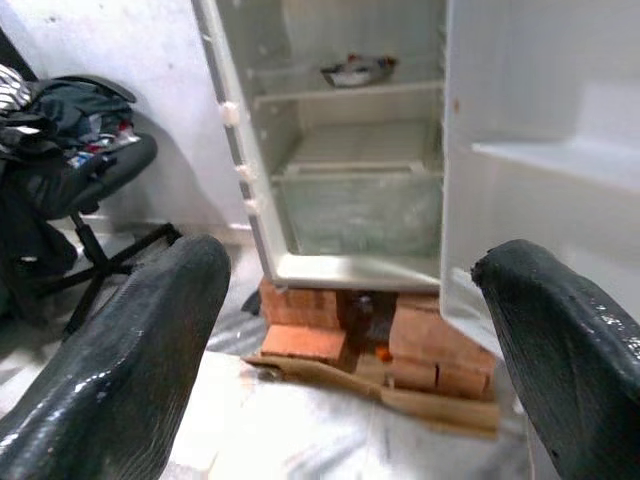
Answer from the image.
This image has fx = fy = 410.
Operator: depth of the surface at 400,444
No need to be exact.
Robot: 0.84 meters
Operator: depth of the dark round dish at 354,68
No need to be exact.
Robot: 0.78 meters
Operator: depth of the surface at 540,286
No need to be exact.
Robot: 0.08 meters
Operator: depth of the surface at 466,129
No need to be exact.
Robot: 0.54 meters
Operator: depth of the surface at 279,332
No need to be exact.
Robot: 1.05 meters
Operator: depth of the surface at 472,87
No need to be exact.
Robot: 0.52 meters
